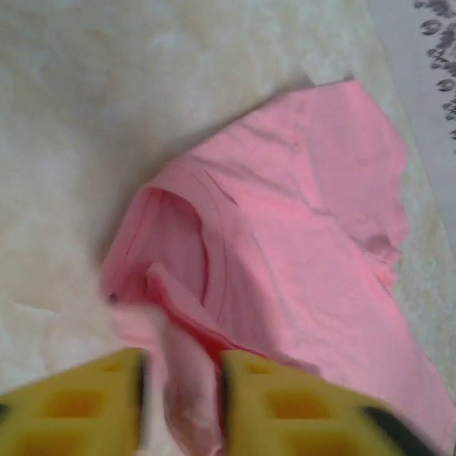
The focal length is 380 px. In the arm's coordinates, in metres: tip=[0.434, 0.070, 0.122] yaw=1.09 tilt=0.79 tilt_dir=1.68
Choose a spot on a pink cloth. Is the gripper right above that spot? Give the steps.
Pink cloth: pixel (264, 237)
Spot straight below the gripper: (39, 294)
Error right in the picture ≈ 0.157 m
Error up in the picture ≈ 0.022 m
Picture right, in the arm's axes = (cos(yaw), sin(yaw)) = (cos(1.09), sin(1.09)) = (0.462, 0.887)
Picture up, in the arm's axes = (-sin(yaw), cos(yaw)) = (-0.887, 0.462)
Move = error right * picture right + error up * picture up = 0.157 * (0.462, 0.887) + 0.022 * (-0.887, 0.462) = (0.053, 0.149) m
New position = tip + move = (0.434, 0.070) + (0.053, 0.149) = (0.487, 0.219) m
Length of the move = sqrt(0.053^2 + 0.149^2) = 0.158 m
Lined up (within 0.02 m)? 0.158 >= 0.02, so no
